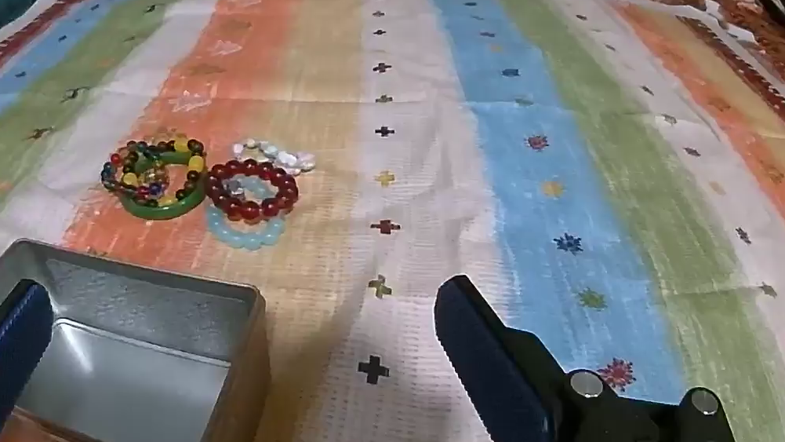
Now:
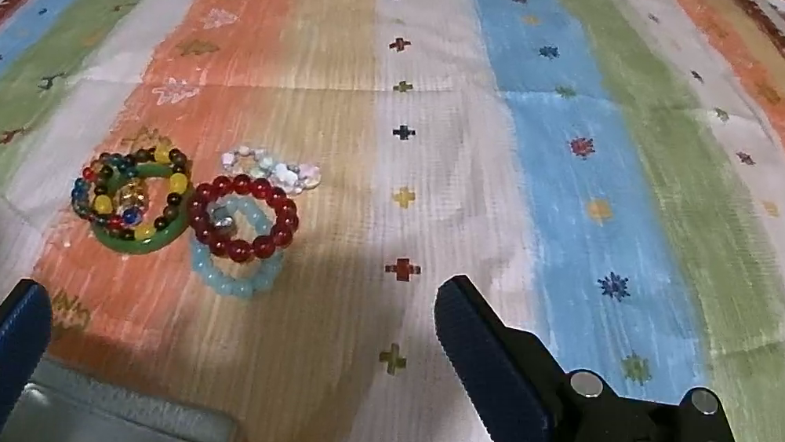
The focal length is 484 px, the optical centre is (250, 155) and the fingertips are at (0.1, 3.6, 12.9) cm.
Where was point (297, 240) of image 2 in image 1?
[296, 208]
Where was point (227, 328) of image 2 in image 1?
[238, 271]
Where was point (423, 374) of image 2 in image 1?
[406, 300]
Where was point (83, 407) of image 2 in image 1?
[112, 336]
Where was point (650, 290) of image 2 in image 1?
[601, 246]
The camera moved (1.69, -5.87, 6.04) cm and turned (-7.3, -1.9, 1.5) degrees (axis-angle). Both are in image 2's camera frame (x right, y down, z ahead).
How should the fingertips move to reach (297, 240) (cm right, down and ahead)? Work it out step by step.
Same point in image 1: (296, 208)
Lens distortion: small
With the camera's turn undone = (296, 208) rotated by (7.3, 1.9, -1.5) degrees = (313, 145)
Disparity in y = 145 - 240 = -95 px
Pixels from centre = 145 - 155 = -10 px
Depth = (focal length * move down - pixels from centre * move ahead) / disparity = (484 * (-5.87) - (-10) * 6.04) / (-95) = (-2841.08 - (-60.4)) / (-95) = -2780.68 / (-95) = 29.3 cm
Right of the camera = (x - centre x) * depth / focal length = (297 - 250) * 29.3 / 484 = 2.8 cm
Down from the camera = (y - centre y) * depth / focal length = (240 - 155) * 29.3 / 484 = 5.1 cm
From the fingertips = (right, down, depth) - fingertips = (2.8, 5.1, 29.3) - (0.1, 3.6, 12.9) = (2.7, 1.5, 16.4) cm
Between the fingers? no
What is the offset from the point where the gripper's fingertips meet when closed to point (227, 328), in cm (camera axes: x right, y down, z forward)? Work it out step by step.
Same point in image 1: (238, 271)
Lens distortion: small
With the camera's turn undone = (238, 271) rotated by (7.3, 1.9, -1.5) degrees = (256, 207)
Disparity in y = 207 - 328 = -121 px
Pixels from centre = 207 - 155 = 52 px
Depth = (focal length * move down - pixels from centre * move ahead) / disparity = (484 * (-5.87) - 52 * 6.04) / (-121) = (-2841.08 - 314.08) / (-121) = -3155.16 / (-121) = 26.1 cm
Right of the camera ~ -1.3 cm
Down from the camera ~ 9.7 cm
From the fingertips = (right, down, depth) - fingertips = (-1.3, 9.7, 26.1) - (0.1, 3.6, 12.9) = (-1.4, 6.1, 13.2) cm
Between the fingers? no
